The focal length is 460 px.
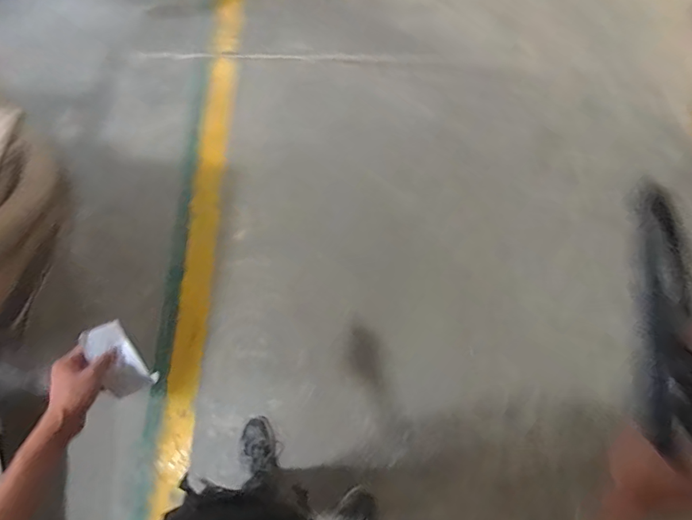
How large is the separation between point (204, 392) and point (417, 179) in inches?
45.16

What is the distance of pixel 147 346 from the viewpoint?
1.610 m

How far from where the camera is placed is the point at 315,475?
1.404m

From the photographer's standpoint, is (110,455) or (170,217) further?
(170,217)

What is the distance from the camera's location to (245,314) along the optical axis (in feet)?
5.159

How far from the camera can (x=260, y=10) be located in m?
1.958

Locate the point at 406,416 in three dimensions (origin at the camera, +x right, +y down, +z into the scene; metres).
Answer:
(0.194, 0.499, 1.469)

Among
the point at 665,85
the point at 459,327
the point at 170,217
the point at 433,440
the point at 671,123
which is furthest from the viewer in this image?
the point at 665,85

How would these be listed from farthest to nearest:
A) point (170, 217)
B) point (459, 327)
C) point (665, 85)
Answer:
point (665, 85) > point (170, 217) > point (459, 327)

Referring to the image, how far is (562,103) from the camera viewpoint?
7.141 feet

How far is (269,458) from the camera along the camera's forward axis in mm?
1405

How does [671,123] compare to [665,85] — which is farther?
[665,85]

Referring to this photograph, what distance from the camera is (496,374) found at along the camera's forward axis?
149.0 cm

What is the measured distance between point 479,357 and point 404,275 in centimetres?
38.9

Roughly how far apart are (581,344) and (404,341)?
0.603 m

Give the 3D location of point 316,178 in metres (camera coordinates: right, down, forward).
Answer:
(-0.113, -0.313, 1.756)

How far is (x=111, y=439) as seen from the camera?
146.6cm

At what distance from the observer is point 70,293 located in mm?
1680

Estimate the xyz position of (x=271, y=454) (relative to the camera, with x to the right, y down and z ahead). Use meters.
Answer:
(-0.229, 0.598, 1.412)

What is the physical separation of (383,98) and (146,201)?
1.093 m

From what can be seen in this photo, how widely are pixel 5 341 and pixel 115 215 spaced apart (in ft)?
1.880

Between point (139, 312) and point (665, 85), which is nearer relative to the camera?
point (139, 312)

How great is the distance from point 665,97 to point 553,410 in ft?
5.270
